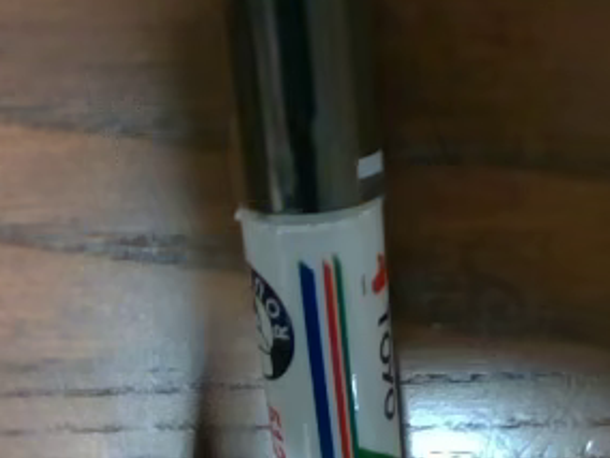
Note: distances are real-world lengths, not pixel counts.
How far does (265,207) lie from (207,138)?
0.016m

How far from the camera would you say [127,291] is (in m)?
0.091

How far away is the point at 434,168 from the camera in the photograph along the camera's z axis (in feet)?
0.258

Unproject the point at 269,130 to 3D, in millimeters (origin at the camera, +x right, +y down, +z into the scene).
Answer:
(-3, -9, 69)

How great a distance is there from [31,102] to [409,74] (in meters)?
0.043

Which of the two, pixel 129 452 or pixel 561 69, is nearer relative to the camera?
pixel 561 69

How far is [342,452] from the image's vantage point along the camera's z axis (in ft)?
0.251

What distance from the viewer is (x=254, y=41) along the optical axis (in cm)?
6.8

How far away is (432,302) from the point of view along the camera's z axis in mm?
84

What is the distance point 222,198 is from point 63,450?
0.145ft

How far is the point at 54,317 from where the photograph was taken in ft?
0.308

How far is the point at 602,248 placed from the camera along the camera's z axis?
7.8 centimetres

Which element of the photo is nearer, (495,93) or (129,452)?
(495,93)

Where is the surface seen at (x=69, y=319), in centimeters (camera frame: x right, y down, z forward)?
(-2.9, 1.2, 9.4)

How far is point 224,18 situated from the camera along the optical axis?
0.236 feet

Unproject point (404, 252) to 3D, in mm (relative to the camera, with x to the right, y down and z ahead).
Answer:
(12, 3, 82)

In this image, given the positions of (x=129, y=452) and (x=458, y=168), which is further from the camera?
(x=129, y=452)

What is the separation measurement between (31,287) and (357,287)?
0.045m

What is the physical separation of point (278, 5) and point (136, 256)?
3.8 centimetres

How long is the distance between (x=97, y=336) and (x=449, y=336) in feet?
0.148

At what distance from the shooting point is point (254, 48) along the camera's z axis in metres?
0.068
